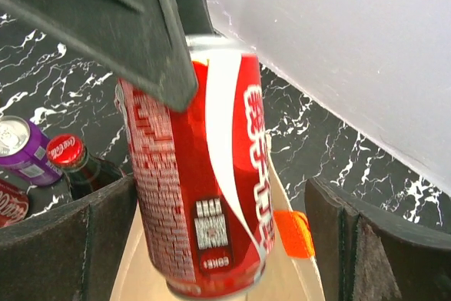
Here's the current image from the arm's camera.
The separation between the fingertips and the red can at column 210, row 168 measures 3 centimeters.
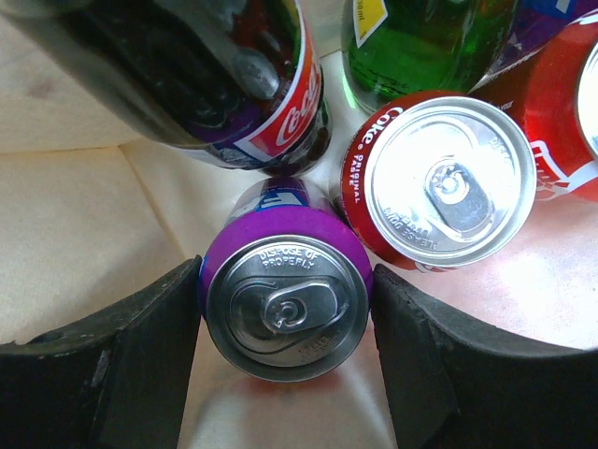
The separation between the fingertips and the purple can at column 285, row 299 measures 4 centimeters.
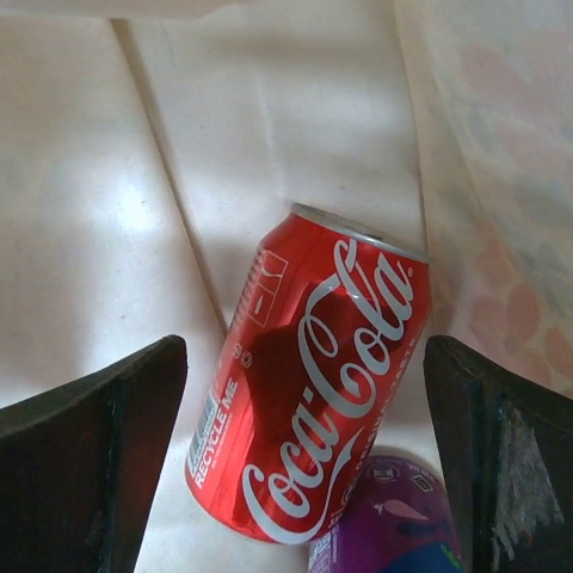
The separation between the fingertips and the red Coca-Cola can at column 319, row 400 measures 2 centimeters.
